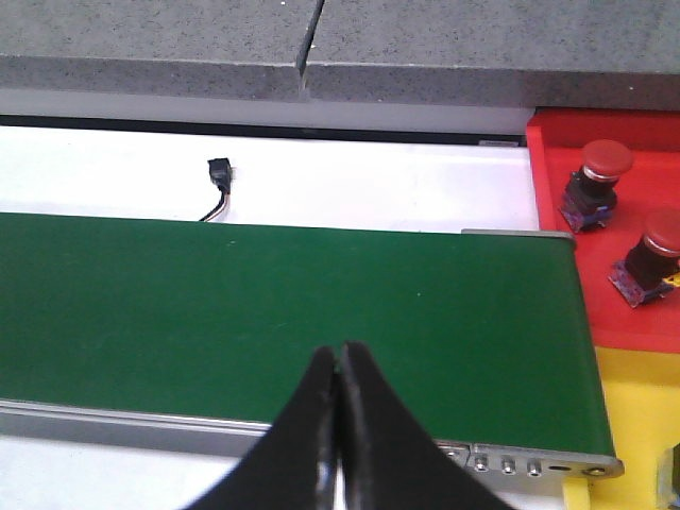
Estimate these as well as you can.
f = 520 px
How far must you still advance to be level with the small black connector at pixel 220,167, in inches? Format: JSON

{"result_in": 16}

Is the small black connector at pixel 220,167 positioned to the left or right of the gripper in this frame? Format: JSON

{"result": "left"}

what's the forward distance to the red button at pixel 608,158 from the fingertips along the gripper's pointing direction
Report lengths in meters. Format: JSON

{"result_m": 0.30}

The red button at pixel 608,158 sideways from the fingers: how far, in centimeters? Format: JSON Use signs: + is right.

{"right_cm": 20}

